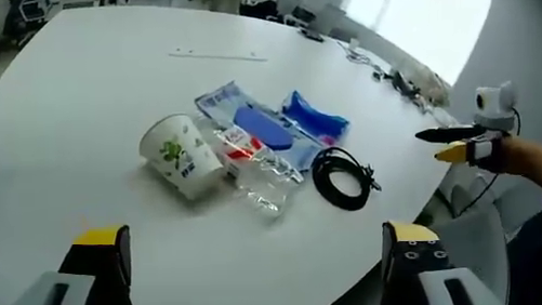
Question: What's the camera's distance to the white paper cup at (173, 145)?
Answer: approximately 229 mm

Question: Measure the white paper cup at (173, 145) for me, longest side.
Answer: approximately 90 mm

